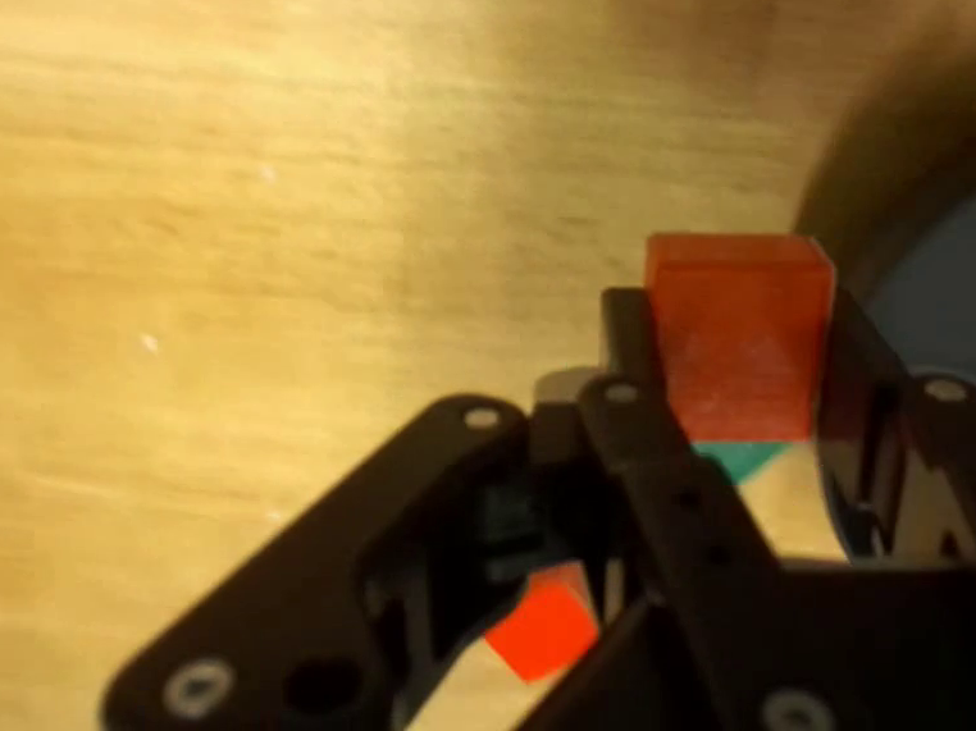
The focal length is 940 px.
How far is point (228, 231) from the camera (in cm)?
28.6
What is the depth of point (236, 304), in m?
0.297
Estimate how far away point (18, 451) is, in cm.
32.2
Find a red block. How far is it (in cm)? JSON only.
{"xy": [740, 287], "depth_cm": 15.2}
